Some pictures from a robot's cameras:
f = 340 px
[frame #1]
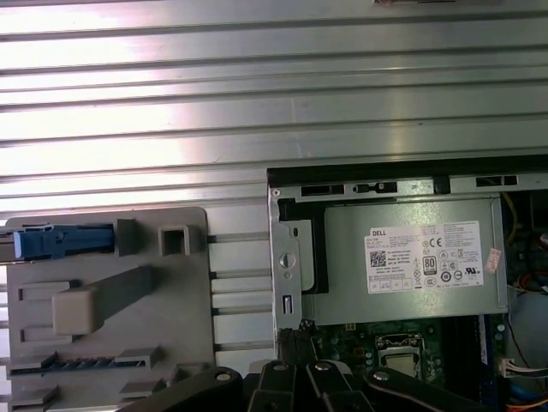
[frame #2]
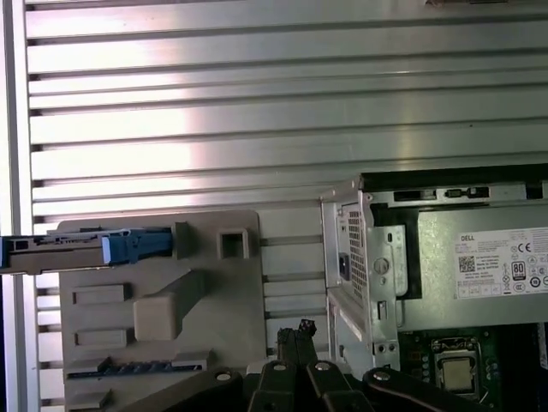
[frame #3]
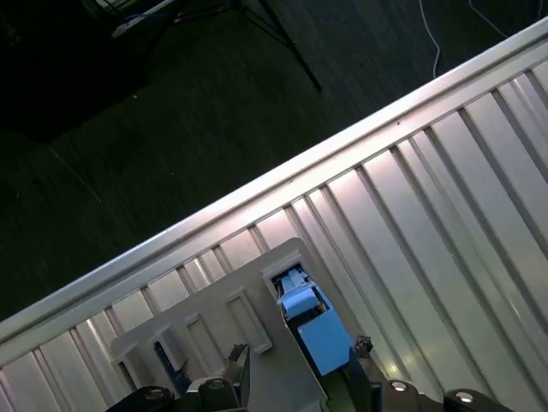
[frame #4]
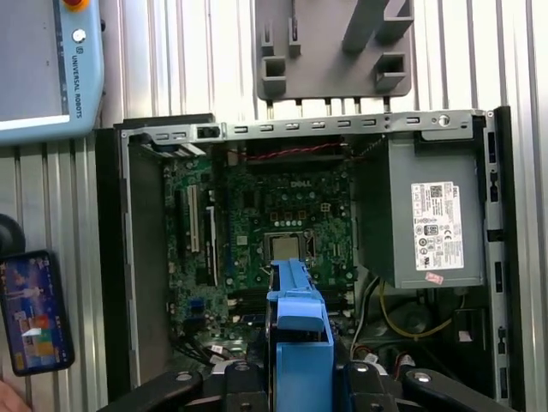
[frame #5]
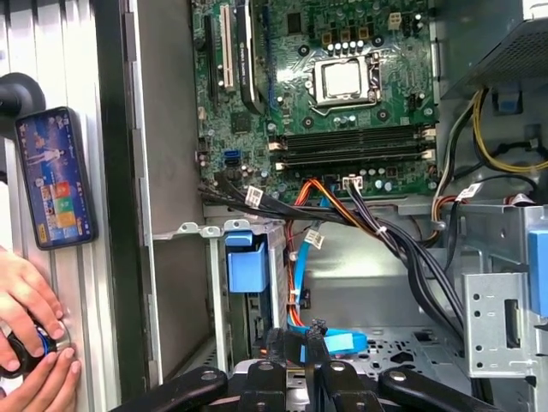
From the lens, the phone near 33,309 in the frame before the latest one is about 457 mm away.
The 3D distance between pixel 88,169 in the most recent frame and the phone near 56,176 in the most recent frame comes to 39 mm.
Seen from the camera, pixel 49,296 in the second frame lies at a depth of 365 mm.
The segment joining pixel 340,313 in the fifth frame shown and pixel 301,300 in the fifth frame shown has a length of 73 mm.
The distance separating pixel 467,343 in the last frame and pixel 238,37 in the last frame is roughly 286 mm.
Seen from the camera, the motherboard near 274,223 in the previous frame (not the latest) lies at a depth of 442 mm.
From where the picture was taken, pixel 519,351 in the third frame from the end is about 322 mm away.
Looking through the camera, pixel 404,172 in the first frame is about 210 mm away.
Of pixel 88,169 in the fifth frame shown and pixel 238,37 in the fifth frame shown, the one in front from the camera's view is pixel 238,37 in the fifth frame shown.
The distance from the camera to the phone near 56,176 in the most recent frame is 407 mm.
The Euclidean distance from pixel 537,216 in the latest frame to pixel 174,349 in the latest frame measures 274 mm.
